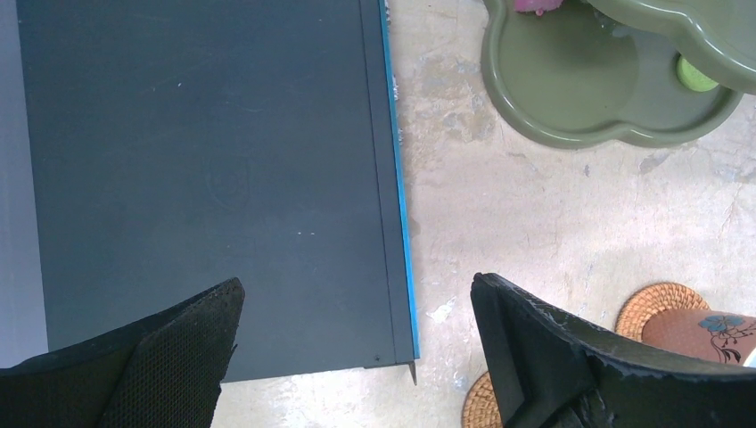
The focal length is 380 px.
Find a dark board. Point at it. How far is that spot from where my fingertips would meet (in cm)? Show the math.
Where the fingertips would meet: at (363, 282), depth ≈ 14.8 cm
Dark board: at (209, 104), depth ≈ 30.5 cm
Forward = object depth - fingertip depth = 30.5 - 14.8 = 15.7 cm
Right of the fingertips ≈ -13.2 cm
Down from the fingertips ≈ -11.5 cm
Distance = √(forward² + right² + down²) = √(15.7² + (-13.2)² + (-11.5)²) = 23.5 cm
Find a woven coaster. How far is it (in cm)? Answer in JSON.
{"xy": [665, 296], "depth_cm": 35.6}
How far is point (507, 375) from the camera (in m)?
0.112
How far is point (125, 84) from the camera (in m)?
0.301
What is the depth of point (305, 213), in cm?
30.8
